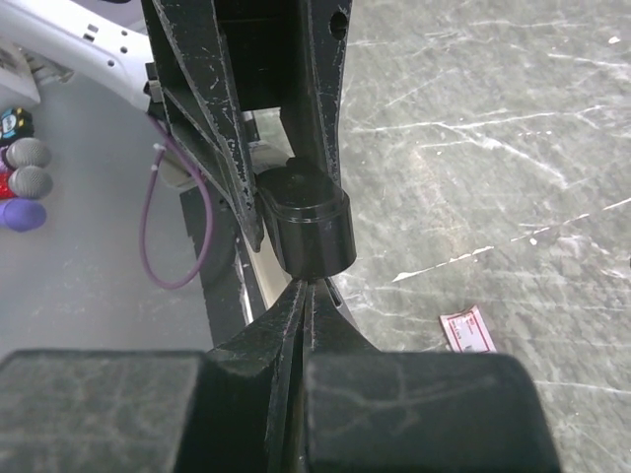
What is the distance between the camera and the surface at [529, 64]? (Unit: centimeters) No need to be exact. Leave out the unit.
46
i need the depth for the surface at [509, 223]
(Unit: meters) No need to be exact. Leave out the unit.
0.41
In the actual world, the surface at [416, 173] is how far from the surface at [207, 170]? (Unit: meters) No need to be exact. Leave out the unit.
0.33
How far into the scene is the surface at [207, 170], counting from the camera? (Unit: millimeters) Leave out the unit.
174
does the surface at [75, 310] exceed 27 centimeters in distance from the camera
yes
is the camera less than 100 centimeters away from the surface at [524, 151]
yes
